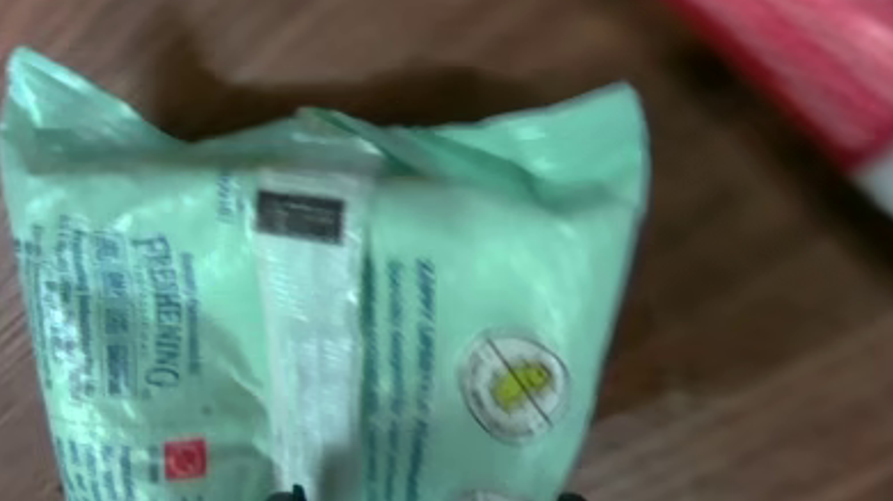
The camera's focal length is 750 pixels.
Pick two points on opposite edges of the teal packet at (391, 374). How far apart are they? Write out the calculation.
Physical size: about 7.5 cm
Opposite edges: (35, 352), (595, 387)
Apparent size = sqrt((595 - 35)^2 + (387 - 352)^2) = 561 px
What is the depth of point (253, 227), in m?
0.09
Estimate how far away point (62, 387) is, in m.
0.10
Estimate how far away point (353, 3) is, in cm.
10.0
